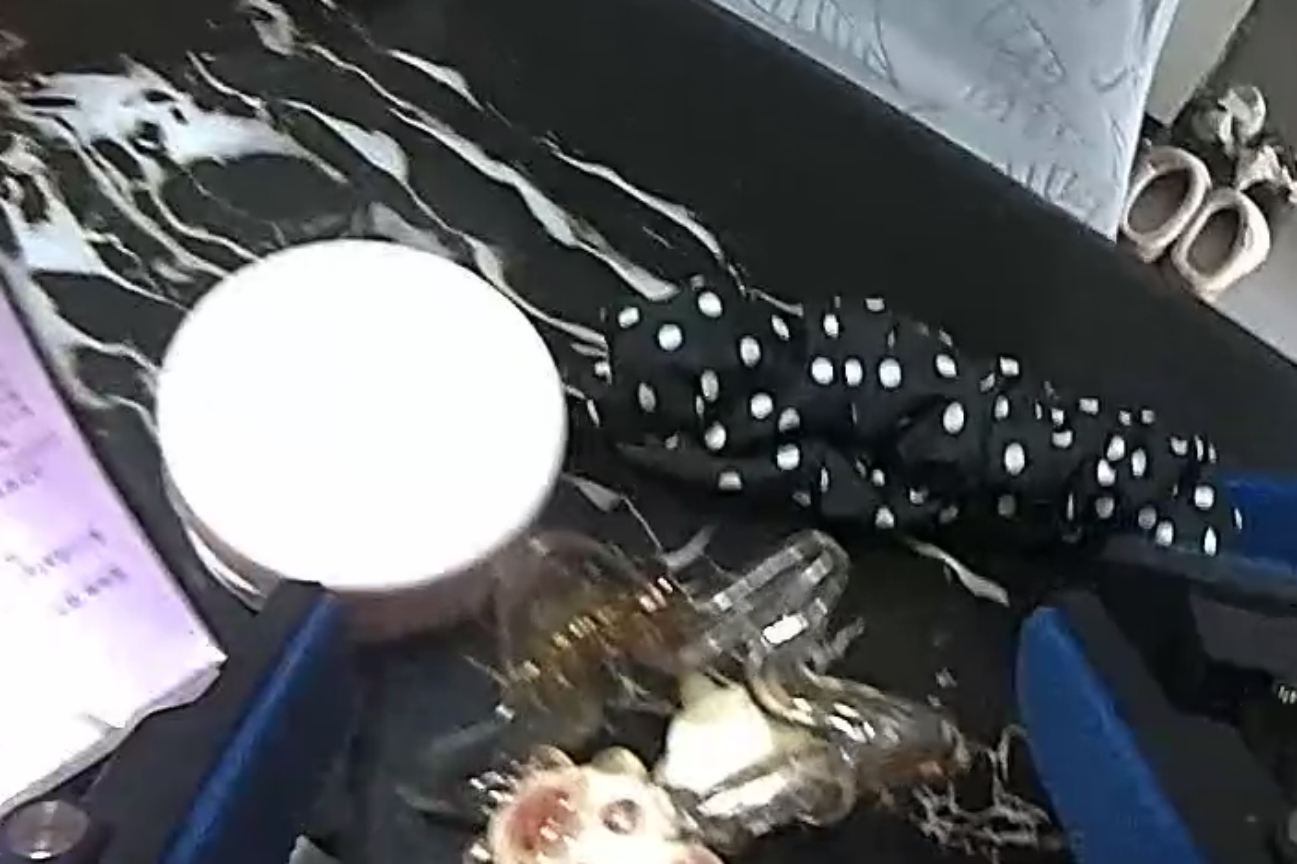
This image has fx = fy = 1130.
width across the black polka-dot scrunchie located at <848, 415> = 3.0 centimetres
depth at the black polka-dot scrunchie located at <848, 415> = 15.1 centimetres
